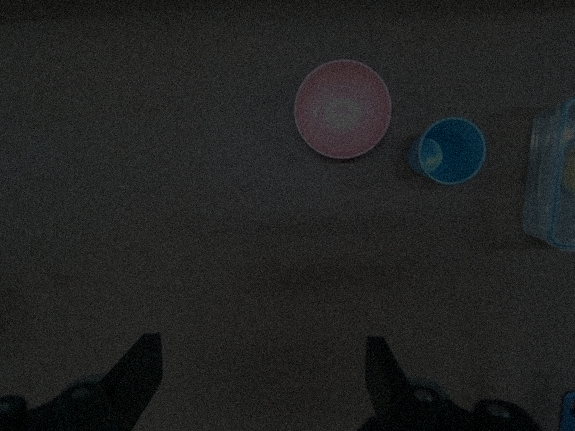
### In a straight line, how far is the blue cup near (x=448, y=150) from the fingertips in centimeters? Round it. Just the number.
45

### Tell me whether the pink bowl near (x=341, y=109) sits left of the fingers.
No

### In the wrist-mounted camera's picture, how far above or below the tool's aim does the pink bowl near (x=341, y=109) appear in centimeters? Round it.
18 up

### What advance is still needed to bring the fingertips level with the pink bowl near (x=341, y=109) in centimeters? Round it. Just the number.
38

